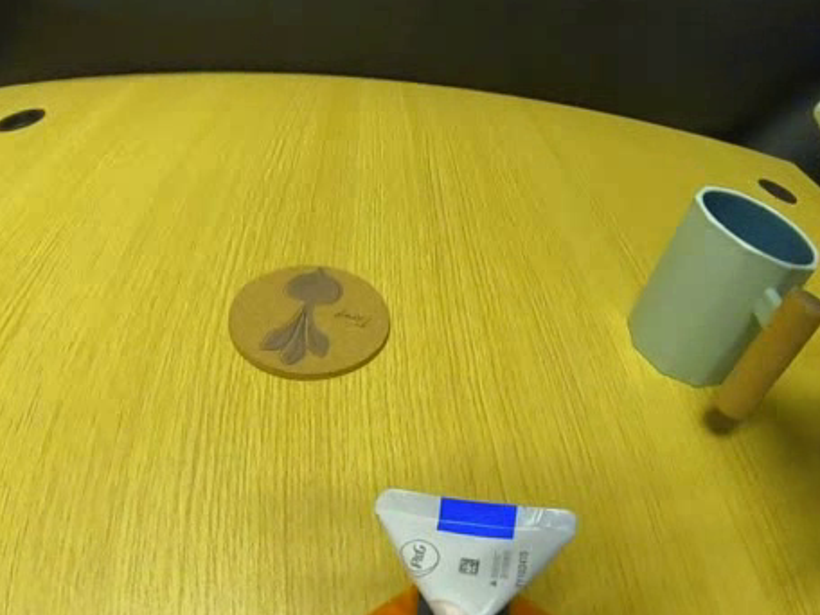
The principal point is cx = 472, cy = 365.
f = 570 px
- Locate the cup in 3D relative to the camera. Output x, y, z in inches, where the axes are x right, y up, z forward.
= (4.7, 2.0, 9.4)
- Report x, y, z in inches for the toothpaste, relative to the camera, with axes x right, y up, z forward.
= (0.0, -1.9, 5.2)
